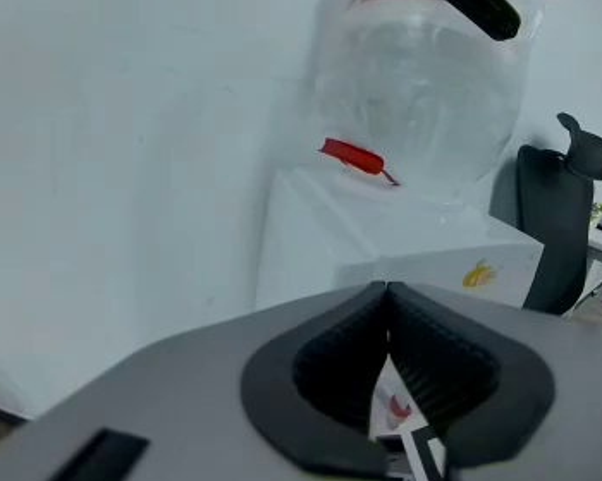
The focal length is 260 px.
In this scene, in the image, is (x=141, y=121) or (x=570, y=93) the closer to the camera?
(x=141, y=121)

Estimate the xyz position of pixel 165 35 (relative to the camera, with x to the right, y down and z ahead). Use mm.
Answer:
(-199, -246, 272)

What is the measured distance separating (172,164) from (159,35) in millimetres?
173

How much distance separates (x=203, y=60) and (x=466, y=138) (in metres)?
0.339

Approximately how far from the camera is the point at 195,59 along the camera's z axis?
29.2cm

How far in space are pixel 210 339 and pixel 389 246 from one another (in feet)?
0.414

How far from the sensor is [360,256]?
0.162m

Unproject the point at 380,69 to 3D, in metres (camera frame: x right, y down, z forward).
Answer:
(0.060, -0.140, 0.174)

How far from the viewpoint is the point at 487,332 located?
0.066m

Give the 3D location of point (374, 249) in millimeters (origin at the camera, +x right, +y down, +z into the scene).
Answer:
(46, 7, 167)

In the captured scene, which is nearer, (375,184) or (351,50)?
(351,50)

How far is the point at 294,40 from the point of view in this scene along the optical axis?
298mm

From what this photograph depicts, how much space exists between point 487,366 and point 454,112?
20.2cm

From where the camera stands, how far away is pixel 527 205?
46.4 cm

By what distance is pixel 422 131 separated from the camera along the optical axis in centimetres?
18.7

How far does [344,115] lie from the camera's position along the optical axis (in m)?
0.210

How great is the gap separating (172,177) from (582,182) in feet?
3.568

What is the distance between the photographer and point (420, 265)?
6.70 inches

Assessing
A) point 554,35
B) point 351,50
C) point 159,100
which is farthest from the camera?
point 554,35

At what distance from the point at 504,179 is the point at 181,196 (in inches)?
27.38

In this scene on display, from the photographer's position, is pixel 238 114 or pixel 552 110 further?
pixel 552 110

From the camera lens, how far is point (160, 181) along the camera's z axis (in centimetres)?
35.7

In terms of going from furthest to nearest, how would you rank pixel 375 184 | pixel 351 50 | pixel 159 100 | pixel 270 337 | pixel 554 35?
pixel 554 35 → pixel 159 100 → pixel 375 184 → pixel 351 50 → pixel 270 337
